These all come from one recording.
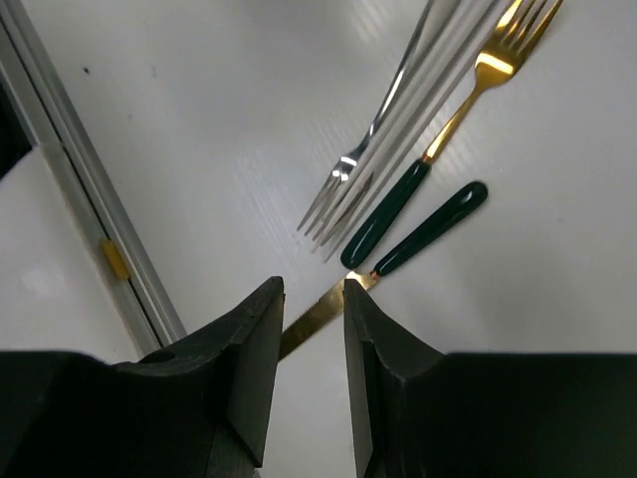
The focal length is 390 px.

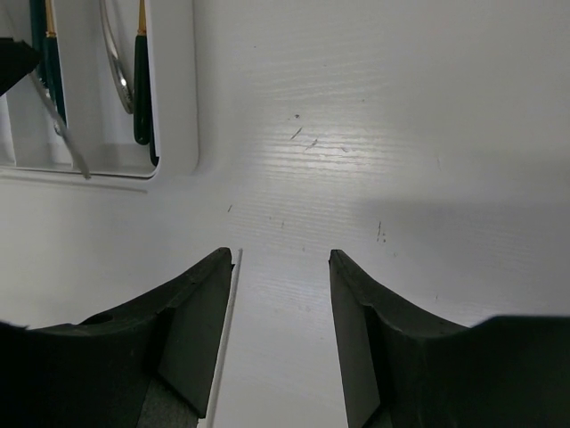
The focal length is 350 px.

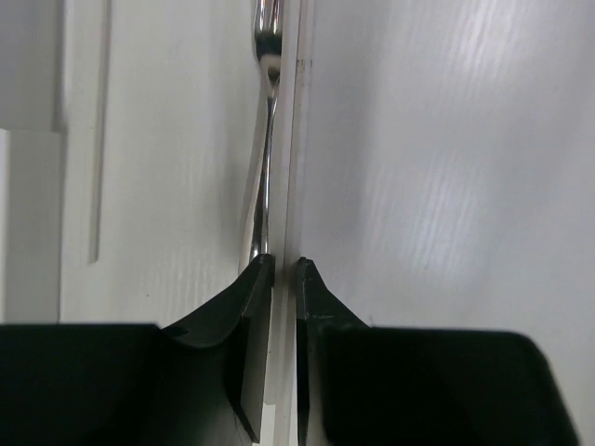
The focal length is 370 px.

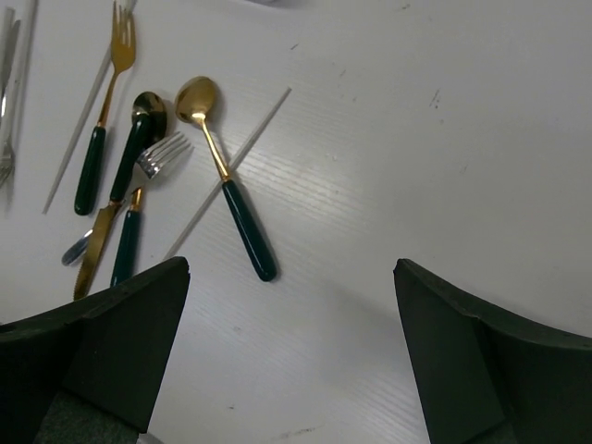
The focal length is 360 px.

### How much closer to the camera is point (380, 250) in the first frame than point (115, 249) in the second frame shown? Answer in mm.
85 millimeters

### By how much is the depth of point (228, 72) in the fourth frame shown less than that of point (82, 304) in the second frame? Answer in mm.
80 millimeters

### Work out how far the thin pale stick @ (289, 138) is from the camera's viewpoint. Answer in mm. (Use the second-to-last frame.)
183 millimeters

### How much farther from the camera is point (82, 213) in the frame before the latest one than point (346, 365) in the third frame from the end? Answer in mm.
88 millimeters

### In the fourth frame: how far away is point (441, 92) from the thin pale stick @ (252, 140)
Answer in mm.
145 millimeters

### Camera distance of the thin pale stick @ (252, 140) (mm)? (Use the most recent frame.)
289 millimeters

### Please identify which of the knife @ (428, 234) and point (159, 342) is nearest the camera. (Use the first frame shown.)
The knife @ (428, 234)

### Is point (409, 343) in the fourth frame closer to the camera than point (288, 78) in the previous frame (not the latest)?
Yes

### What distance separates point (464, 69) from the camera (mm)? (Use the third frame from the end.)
189 millimeters

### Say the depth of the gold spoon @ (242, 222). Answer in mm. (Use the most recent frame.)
277 millimeters

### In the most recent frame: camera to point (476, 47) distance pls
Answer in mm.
248 millimeters

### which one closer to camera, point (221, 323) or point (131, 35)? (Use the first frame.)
Point (221, 323)

